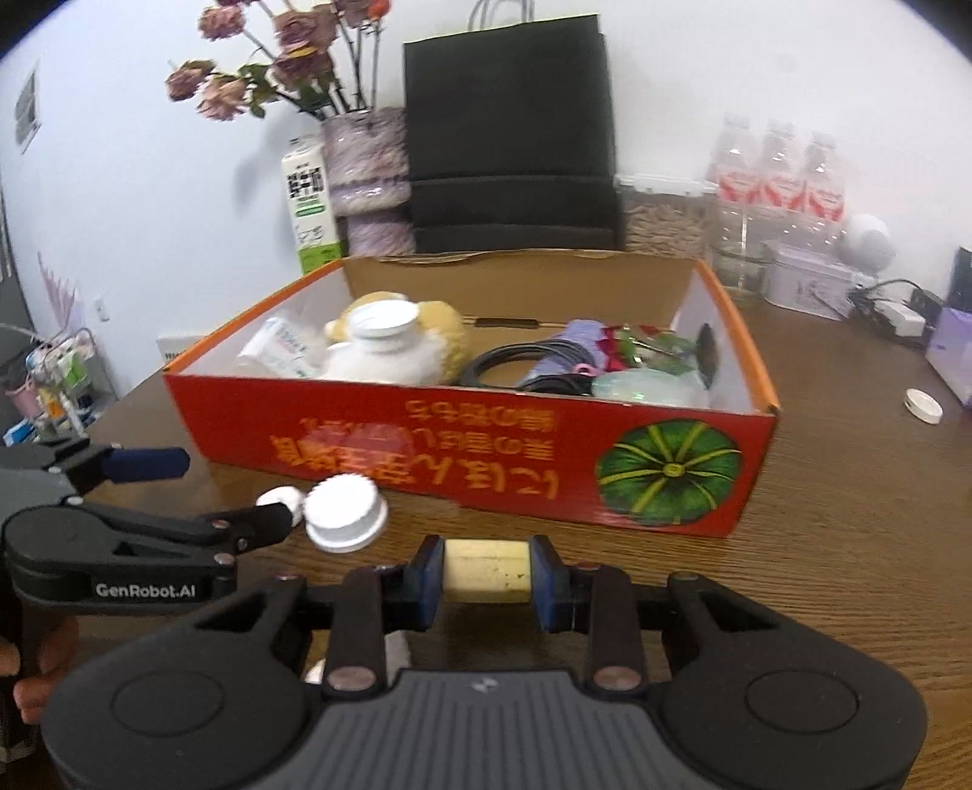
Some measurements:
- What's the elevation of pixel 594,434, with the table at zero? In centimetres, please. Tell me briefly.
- Its height is 5.6 centimetres.
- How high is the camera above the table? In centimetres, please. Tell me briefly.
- It's 16.0 centimetres up.
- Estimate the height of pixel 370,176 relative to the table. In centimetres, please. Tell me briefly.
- It's 14.3 centimetres up.
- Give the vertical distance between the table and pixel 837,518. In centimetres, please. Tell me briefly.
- It's 0.0 centimetres up.
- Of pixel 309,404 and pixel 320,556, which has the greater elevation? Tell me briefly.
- Pixel 309,404 is higher.
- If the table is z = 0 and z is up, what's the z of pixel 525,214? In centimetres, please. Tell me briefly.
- It's 7.6 centimetres up.
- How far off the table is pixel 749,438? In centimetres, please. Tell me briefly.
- Its height is 6.2 centimetres.
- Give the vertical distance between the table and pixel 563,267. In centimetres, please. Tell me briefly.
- Its height is 5.7 centimetres.
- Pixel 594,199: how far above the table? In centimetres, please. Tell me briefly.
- Its height is 9.6 centimetres.
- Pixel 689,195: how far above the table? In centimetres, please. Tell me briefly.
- Its height is 11.0 centimetres.
